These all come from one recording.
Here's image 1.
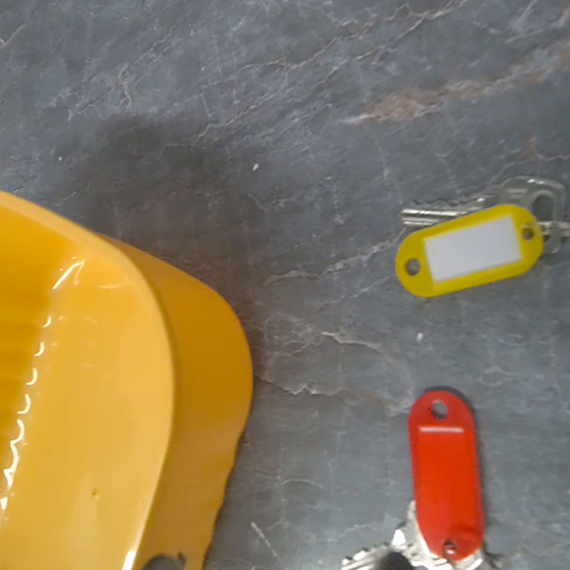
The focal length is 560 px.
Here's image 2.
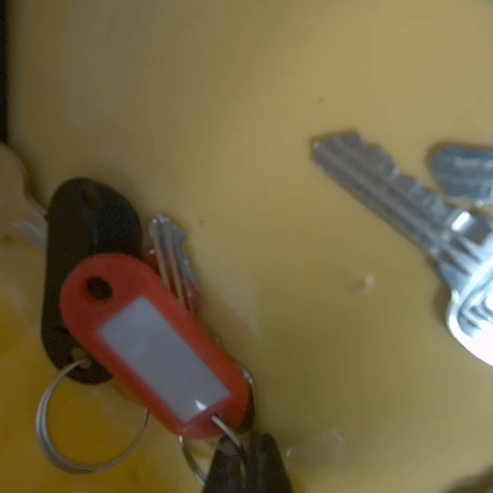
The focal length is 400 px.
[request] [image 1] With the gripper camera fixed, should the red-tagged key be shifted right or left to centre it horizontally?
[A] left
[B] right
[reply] [A] left
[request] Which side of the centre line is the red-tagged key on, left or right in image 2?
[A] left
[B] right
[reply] [A] left
